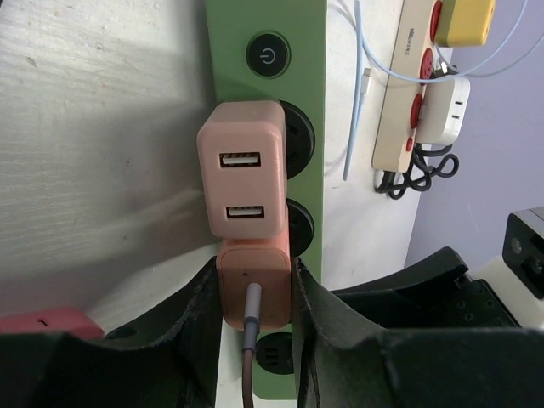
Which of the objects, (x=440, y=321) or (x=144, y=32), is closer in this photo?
(x=144, y=32)

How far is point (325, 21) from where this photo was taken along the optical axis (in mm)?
122

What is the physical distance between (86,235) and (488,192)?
677 millimetres

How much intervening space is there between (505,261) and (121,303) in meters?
0.229

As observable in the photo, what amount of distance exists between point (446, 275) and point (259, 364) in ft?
0.439

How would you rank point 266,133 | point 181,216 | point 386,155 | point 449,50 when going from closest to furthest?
point 266,133 → point 181,216 → point 386,155 → point 449,50

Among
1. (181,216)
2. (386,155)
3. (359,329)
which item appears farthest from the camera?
(386,155)

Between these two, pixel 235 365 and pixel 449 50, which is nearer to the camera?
pixel 235 365

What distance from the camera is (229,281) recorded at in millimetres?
128

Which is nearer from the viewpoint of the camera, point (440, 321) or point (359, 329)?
point (359, 329)

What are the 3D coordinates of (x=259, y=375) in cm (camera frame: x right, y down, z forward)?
(-1.1, 10.7, 20.8)

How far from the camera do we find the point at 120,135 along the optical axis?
12.4 cm

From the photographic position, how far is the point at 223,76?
13.1 centimetres

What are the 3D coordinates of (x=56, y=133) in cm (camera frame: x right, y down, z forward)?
(-7.2, -2.4, 10.6)

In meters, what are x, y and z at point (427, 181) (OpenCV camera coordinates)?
(0.193, -0.032, 0.423)

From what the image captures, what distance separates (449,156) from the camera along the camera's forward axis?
0.480 meters

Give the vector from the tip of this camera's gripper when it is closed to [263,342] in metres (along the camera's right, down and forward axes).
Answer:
(0.000, 0.056, 0.046)

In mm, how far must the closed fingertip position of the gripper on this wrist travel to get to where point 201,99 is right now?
78

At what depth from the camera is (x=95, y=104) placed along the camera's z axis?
0.373 feet

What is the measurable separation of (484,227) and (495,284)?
0.481m

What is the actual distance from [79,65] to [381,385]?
0.406 ft

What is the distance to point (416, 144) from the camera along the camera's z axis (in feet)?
1.247

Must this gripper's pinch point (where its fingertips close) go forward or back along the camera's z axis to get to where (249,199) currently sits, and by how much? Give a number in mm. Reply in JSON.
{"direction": "back", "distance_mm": 35}

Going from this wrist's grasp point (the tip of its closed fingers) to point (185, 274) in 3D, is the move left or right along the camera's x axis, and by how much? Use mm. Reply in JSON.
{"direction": "left", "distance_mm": 39}

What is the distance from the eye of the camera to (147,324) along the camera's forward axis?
0.078 m

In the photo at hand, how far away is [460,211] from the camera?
2.109ft

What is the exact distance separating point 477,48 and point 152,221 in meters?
0.677
